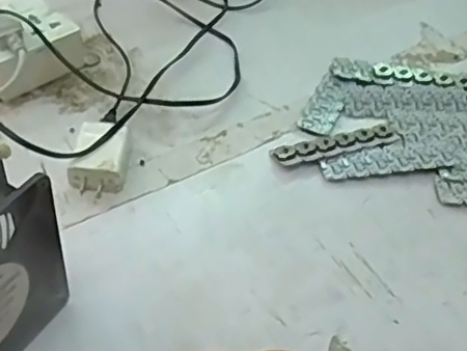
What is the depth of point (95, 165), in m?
0.463
